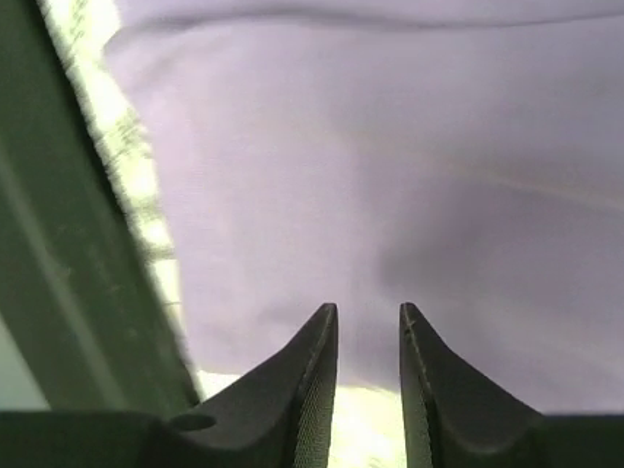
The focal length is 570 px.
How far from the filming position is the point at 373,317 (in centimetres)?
17.9

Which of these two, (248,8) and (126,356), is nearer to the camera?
(248,8)

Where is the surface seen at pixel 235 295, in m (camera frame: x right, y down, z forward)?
(-0.027, 0.022, 0.210)

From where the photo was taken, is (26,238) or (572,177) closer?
(572,177)

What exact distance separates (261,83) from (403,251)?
0.06 metres

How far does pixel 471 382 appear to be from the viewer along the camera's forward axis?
9.0 cm

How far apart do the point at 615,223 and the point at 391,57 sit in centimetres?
6.7

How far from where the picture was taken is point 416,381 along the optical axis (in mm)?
98

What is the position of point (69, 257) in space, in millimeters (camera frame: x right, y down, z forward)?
(-104, 10, 257)

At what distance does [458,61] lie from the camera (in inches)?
5.19

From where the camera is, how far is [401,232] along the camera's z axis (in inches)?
6.30

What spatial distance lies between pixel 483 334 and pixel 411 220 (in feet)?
0.13

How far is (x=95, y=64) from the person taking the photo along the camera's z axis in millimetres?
198

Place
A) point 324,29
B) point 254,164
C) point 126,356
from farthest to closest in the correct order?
point 126,356 > point 254,164 > point 324,29

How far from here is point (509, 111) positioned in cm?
13.0

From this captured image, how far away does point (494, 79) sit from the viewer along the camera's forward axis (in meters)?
0.13

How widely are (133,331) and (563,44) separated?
208 mm

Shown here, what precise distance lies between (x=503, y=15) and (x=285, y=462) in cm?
10.2

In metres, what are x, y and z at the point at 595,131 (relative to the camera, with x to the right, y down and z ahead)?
(0.063, -0.023, 0.121)

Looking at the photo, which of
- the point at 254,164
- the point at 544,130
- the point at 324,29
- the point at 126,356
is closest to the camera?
the point at 544,130

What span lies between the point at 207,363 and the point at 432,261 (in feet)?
0.39

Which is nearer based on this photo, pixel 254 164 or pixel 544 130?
pixel 544 130

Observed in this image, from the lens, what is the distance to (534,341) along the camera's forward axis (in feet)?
0.50
